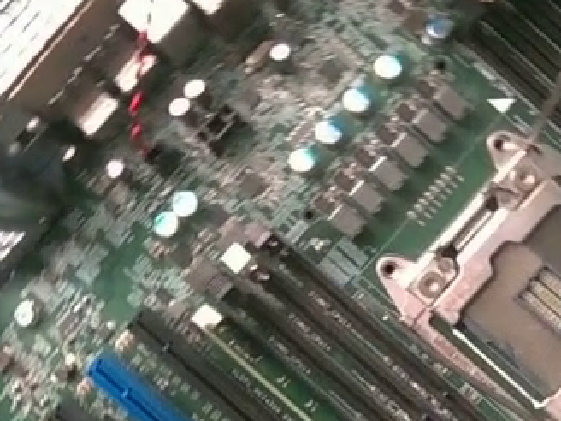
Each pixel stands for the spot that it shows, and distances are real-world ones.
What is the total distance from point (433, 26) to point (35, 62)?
0.400 feet

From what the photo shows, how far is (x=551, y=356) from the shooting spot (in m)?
0.21

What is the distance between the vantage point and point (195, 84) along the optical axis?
0.23 meters

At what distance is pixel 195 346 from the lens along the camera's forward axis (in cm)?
23.1

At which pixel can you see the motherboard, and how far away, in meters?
[322, 190], 0.229 meters

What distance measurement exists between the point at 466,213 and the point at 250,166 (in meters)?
0.07

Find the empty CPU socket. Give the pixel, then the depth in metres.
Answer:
(555, 302), 0.217 metres

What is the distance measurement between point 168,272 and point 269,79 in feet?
0.24

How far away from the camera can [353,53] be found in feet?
0.76

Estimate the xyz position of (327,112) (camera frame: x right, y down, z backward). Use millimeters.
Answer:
(16, -33, -231)

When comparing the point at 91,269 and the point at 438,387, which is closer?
the point at 438,387

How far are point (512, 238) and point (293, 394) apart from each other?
0.09 metres

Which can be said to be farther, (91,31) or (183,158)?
(183,158)

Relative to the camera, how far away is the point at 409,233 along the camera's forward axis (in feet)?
0.74

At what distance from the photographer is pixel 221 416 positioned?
0.750 ft

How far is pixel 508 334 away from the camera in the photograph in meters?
0.22

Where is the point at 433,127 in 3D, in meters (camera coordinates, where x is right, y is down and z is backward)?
(0.050, -0.027, -0.219)

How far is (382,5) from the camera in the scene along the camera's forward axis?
231 mm
